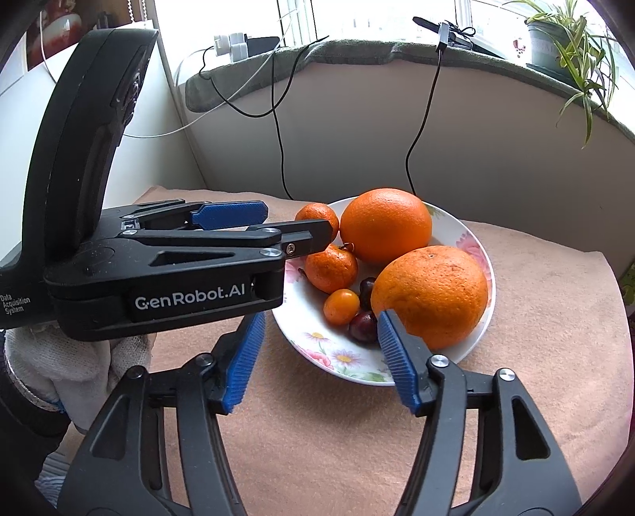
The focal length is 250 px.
Q1. Not the length, the width: how wide is the small kumquat @ (341, 307)?
A1. 28 millimetres

Q2. Which of these two is further from the camera: the small kumquat @ (341, 307), the white floral plate @ (341, 363)?
A2. the small kumquat

